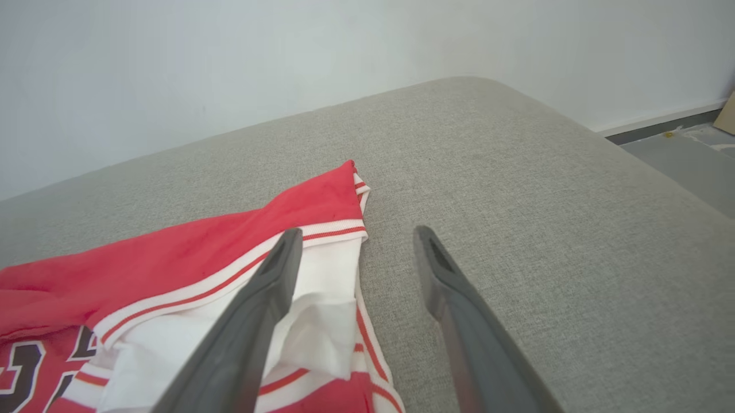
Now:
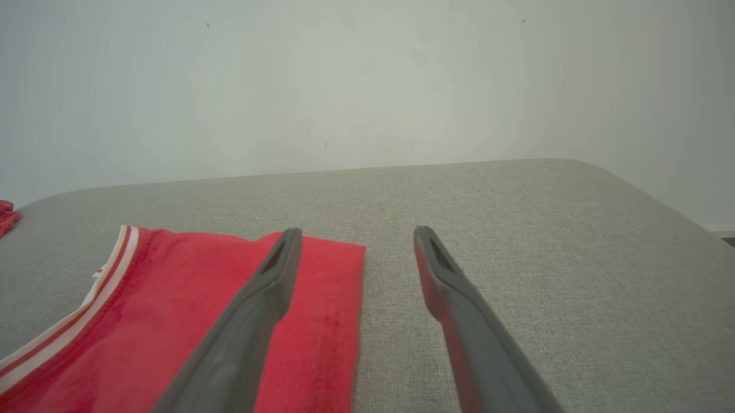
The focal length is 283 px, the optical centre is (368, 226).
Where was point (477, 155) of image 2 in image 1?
[372, 91]
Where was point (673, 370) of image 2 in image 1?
[504, 310]
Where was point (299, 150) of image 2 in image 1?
[170, 122]
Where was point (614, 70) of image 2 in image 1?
out of view
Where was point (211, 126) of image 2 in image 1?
[56, 116]
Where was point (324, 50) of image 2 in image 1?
out of view
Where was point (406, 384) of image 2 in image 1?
hidden
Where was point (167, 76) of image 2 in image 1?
out of view
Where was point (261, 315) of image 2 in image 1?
on the gripper
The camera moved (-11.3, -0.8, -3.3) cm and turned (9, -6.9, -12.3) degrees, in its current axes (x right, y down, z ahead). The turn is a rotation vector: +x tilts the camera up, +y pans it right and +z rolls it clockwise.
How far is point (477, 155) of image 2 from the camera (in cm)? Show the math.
In image 1: (372, 91)
Lens distortion: small
With the camera's turn undone = (372, 91) rotated by (-9, 6.9, 12.3) degrees = (428, 148)
Shift in x = 428 - 477 = -49 px
Pixels from centre = 428 - 368 = 60 px
Depth = (focal length * move right - pixels from centre * move ahead) / shift = (283 * (-11.3) - 60 * (-3.3)) / (-49) = (-3197.9 - (-198)) / (-49) = -2999.9 / (-49) = 61.2 cm
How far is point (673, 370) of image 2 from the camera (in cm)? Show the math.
In image 1: (504, 310)
Lens distortion: too large to triangulate
Estimated depth ~ 16.1 cm
